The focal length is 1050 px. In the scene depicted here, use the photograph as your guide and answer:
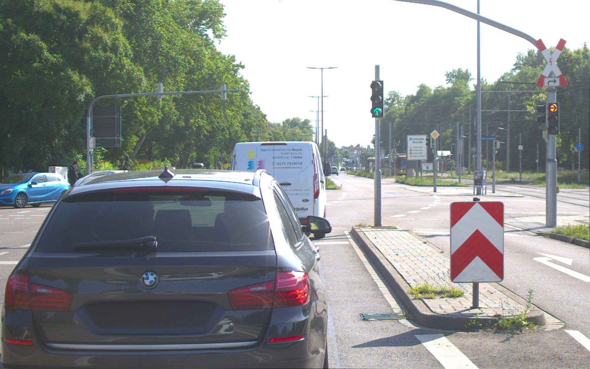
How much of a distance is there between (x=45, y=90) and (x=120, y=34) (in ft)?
21.4

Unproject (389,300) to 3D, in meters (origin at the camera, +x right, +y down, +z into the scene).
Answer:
(1.06, 1.31, 11.61)

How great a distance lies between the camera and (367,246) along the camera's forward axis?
19.1m

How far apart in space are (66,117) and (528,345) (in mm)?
49441

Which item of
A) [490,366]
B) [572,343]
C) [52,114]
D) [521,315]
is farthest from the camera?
[52,114]

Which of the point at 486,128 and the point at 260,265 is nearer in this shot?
the point at 260,265

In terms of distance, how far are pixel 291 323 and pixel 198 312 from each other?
471 millimetres

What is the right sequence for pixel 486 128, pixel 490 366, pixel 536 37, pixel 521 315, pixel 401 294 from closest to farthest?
1. pixel 490 366
2. pixel 521 315
3. pixel 401 294
4. pixel 536 37
5. pixel 486 128

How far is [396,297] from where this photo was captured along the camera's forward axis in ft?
39.1

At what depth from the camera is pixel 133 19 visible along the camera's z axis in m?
66.4

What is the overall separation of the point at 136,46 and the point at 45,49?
22.3 feet

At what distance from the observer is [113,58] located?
5812cm

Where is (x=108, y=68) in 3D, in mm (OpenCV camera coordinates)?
(-10283, -6194, 58604)

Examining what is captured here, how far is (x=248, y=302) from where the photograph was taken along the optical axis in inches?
206

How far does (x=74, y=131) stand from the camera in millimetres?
61595

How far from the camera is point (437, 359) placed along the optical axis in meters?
8.14

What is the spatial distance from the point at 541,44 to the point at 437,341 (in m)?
18.8

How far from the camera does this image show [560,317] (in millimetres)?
10234

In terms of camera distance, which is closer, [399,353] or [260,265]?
[260,265]

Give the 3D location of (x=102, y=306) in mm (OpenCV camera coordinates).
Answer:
(-947, 620, 5229)

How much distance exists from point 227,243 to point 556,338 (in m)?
4.83

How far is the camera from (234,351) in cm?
529

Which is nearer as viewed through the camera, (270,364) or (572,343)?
(270,364)
